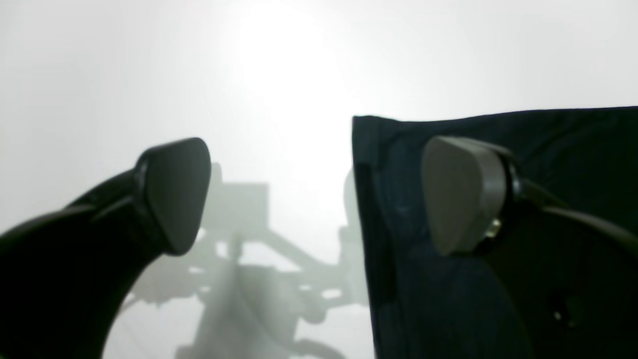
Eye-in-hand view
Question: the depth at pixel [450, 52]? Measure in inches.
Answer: about 8.5 inches

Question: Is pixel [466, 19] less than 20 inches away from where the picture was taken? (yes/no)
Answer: yes

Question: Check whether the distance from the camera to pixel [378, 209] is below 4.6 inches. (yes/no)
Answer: no

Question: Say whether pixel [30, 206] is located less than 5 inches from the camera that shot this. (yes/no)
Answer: no

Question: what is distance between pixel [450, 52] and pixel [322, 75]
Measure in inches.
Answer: about 4.1 inches

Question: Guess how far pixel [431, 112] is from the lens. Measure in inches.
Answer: about 8.5 inches

